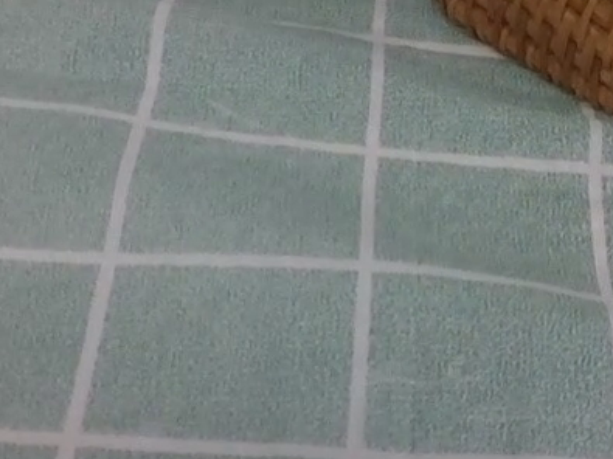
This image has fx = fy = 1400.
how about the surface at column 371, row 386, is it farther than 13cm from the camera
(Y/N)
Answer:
Y
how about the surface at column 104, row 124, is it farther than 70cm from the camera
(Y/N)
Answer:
N
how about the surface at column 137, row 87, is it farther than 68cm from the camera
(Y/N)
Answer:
N
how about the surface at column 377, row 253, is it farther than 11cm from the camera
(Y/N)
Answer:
Y
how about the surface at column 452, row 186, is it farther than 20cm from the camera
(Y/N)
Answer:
Y
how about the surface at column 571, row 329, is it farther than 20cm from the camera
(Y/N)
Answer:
Y
